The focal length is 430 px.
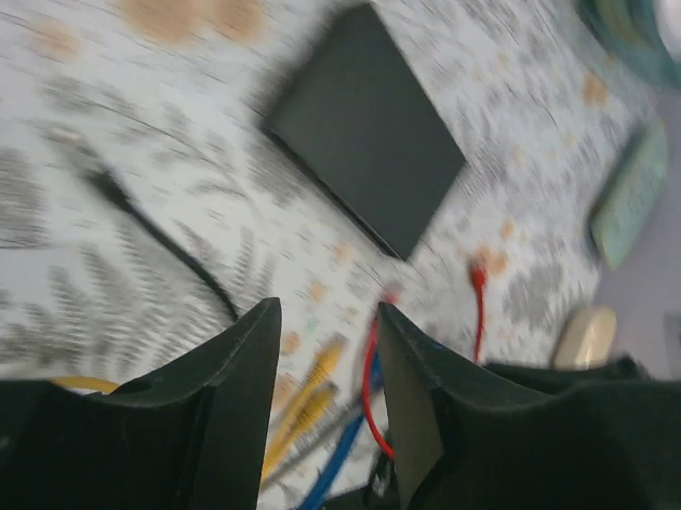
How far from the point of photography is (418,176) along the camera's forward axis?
0.32 meters

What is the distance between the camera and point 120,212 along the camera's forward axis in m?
0.22

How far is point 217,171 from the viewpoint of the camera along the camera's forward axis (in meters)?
0.25

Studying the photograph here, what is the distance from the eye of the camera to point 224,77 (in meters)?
0.24

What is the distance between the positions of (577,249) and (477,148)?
1.089 feet

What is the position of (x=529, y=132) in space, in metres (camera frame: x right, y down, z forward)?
(0.207, -0.134, 0.468)

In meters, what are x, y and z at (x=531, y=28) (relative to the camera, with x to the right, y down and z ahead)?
(0.189, -0.225, 0.423)

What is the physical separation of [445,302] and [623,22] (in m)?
0.39

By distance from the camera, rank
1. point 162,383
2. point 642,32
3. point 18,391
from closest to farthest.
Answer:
point 18,391 < point 162,383 < point 642,32

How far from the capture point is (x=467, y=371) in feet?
0.28

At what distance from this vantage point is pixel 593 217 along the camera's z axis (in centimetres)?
64.9

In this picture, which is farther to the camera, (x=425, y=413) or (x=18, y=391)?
(x=425, y=413)

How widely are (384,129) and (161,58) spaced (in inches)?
5.67

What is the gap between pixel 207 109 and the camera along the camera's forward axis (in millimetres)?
234

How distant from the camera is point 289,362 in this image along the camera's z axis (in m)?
0.32

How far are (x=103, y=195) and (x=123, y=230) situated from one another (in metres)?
0.02

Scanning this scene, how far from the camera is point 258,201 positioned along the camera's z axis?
0.882 feet

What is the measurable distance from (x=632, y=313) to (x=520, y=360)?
0.787ft

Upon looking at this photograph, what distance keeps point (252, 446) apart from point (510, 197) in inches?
17.27

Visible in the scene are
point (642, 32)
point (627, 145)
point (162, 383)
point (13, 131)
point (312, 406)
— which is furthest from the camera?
point (627, 145)

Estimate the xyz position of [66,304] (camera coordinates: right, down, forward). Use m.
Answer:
(-0.140, 0.025, 0.210)

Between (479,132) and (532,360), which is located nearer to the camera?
(479,132)

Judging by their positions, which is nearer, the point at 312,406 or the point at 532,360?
the point at 312,406
